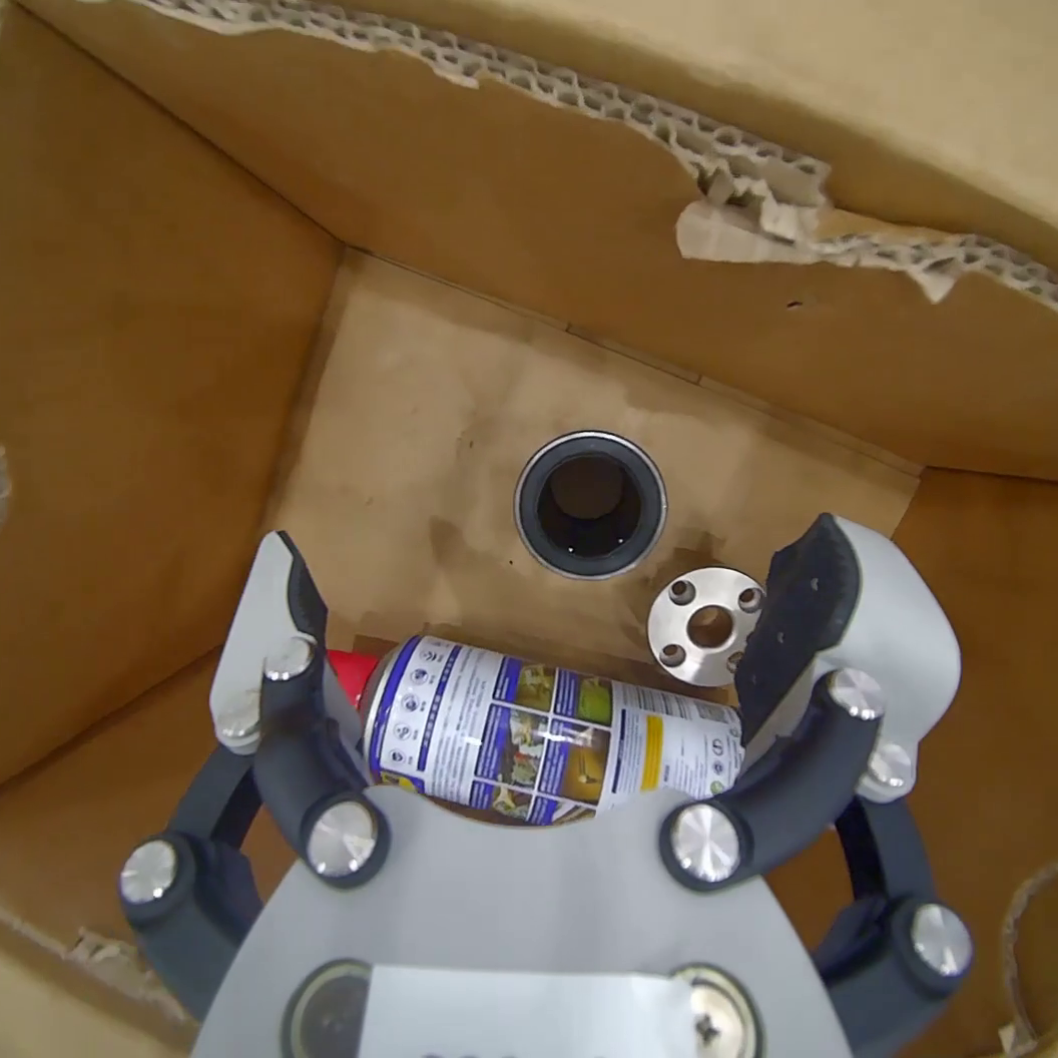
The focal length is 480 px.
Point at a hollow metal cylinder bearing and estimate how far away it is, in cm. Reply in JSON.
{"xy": [702, 618], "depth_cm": 21.4}
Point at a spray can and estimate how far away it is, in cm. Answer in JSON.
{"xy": [466, 725], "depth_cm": 18.8}
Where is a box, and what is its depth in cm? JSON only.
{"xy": [243, 270], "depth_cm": 16.7}
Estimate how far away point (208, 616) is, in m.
0.23
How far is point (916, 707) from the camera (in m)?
0.07
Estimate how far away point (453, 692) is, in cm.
19.4
